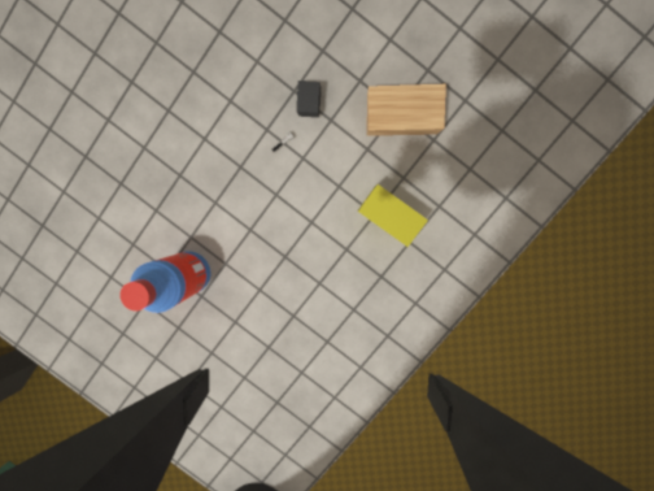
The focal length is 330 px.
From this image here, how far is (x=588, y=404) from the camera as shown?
126.2cm

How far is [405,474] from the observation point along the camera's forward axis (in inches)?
52.90

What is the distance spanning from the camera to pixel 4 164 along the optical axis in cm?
44.0

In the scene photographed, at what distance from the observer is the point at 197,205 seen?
0.43 meters

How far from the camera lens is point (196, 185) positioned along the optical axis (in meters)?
0.43

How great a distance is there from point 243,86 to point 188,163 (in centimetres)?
12.0

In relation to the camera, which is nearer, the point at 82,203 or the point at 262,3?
the point at 262,3

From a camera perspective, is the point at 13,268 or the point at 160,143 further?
the point at 13,268

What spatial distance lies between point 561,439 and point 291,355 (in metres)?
1.42

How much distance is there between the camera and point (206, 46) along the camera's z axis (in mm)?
406

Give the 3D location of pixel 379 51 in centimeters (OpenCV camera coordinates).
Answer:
(6.3, -23.5, 39.5)

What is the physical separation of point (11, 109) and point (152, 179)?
0.21m

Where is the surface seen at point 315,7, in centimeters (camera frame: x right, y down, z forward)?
(-1.4, -28.6, 39.3)

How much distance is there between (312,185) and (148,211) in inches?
8.78

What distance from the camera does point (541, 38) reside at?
1.257 ft

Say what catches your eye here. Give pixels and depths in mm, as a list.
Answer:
- bottle (165,282): 349 mm
- bolt (283,142): 408 mm
- block (392,214): 380 mm

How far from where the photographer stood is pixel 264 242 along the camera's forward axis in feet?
1.42

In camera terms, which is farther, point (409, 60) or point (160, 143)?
point (160, 143)
